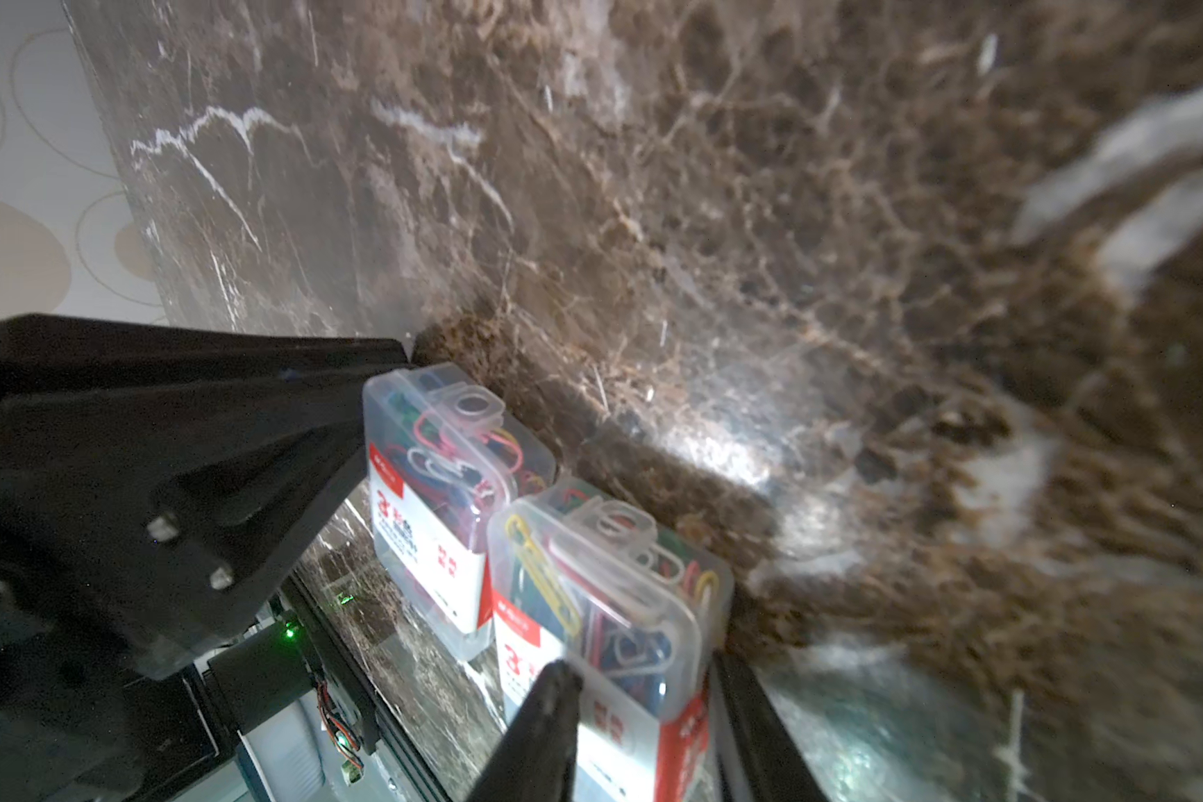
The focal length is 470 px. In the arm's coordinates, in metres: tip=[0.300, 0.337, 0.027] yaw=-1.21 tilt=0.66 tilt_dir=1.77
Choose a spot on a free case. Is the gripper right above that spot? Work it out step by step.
Free case: at (441, 469)
Spot straight below the gripper: (646, 679)
Gap right in the image ≈ -0.056 m
Gap up in the image ≈ 0.030 m
Image right, in the arm's axes = (cos(yaw), sin(yaw)) = (cos(-1.21), sin(-1.21)) = (0.353, -0.936)
Image up, in the arm's axes = (-sin(yaw), cos(yaw)) = (0.936, 0.353)
Move = gap right · image right + gap up · image up = -0.056 · (0.353, -0.936) + 0.030 · (0.936, 0.353) = (0.008, 0.063) m
New position = tip + move = (0.300, 0.337) + (0.008, 0.063) = (0.308, 0.400) m
Length of the move = √(0.008² + 0.063²) = 0.064 m
Lined up (within 0.02 m)? 0.064 ≥ 0.02, so no
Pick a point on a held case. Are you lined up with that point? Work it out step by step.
Held case: at (607, 599)
Spot straight below the gripper: (646, 679)
Gap right in the image ≈ -0.005 m
Gap up in the image ≈ 0.020 m
Image right, in the arm's axes = (cos(yaw), sin(yaw)) = (cos(-1.21), sin(-1.21)) = (0.353, -0.936)
Image up, in the arm's axes = (-sin(yaw), cos(yaw)) = (0.936, 0.353)
Move = gap right · image right + gap up · image up = -0.005 · (0.353, -0.936) + 0.020 · (0.936, 0.353) = (0.017, 0.012) m
New position = tip + move = (0.300, 0.337) + (0.017, 0.012) = (0.317, 0.349) m
Length of the move = √(0.017² + 0.012²) = 0.021 m
Lined up (within 0.02 m)? 0.021 ≥ 0.02, so no
